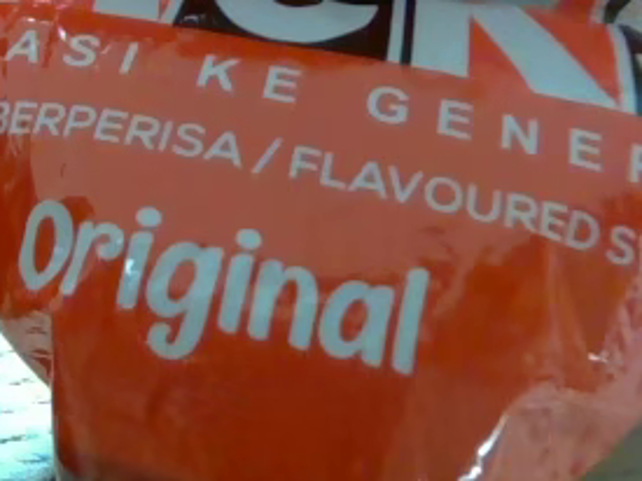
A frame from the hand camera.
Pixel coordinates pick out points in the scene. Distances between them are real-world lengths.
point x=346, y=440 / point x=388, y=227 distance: 19 millimeters.
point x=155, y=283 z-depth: 66 millimeters.
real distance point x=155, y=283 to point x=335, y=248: 16 millimeters.
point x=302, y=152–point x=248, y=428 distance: 25 millimeters.
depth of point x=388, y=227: 69 millimeters.
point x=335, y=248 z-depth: 68 millimeters.
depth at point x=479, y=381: 67 millimeters.
